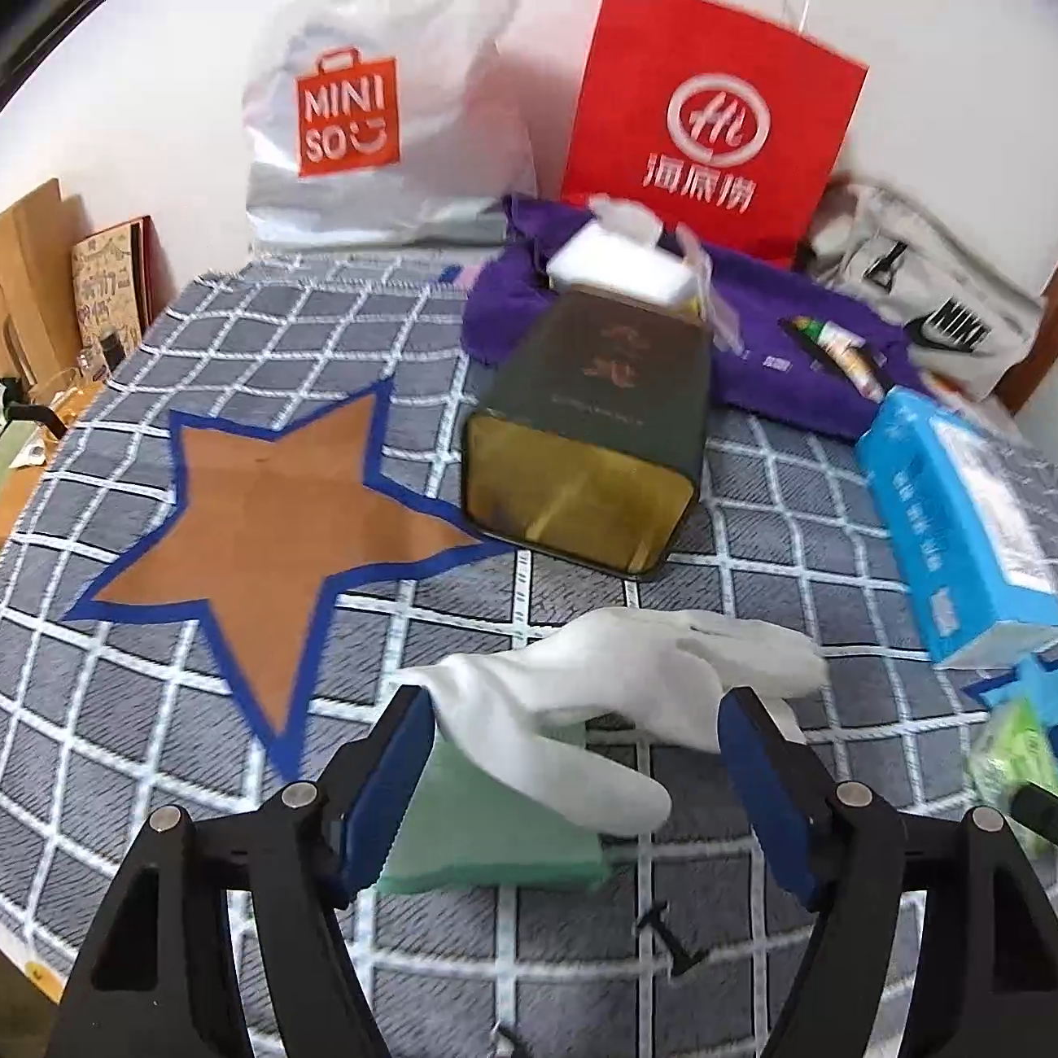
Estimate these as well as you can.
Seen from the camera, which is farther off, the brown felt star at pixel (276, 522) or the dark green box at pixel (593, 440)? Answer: the brown felt star
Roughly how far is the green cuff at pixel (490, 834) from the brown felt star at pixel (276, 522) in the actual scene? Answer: 15 centimeters
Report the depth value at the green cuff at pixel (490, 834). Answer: 12 centimeters
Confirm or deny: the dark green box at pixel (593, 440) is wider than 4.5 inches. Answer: no
